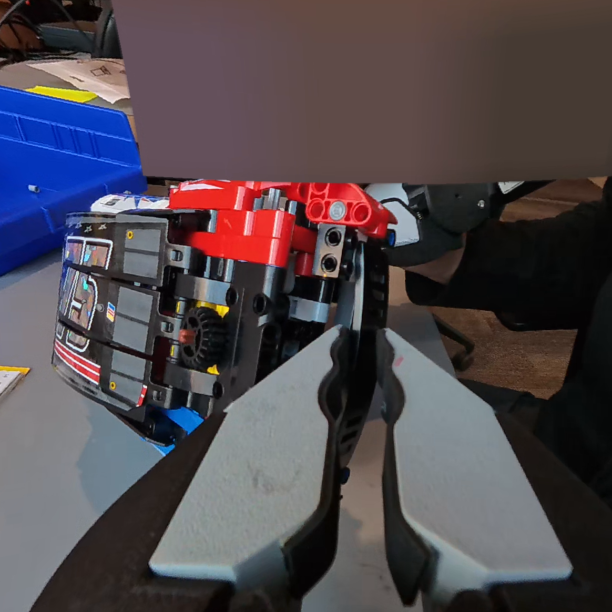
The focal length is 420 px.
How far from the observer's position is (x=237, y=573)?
2.36 inches

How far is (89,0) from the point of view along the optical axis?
4.25 metres

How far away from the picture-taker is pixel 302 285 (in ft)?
0.47

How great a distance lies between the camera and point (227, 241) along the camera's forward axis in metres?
0.15

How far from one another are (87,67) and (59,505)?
2.071ft

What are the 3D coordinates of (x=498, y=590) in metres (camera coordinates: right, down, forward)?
(0.028, 0.042, 0.053)

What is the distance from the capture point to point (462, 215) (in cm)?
25.6

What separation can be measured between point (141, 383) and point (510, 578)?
0.458 feet

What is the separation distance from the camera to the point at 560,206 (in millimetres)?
2994

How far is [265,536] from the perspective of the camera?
0.07 metres

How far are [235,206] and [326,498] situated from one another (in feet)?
0.35

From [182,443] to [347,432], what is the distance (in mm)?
68

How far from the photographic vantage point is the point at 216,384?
5.73 inches

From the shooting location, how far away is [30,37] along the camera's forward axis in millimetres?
986

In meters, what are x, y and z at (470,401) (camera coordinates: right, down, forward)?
(0.038, 0.022, 0.092)

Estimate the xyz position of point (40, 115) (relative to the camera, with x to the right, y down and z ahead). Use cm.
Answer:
(-28.4, -20.0, 55.1)

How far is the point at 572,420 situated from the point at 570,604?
0.26 meters
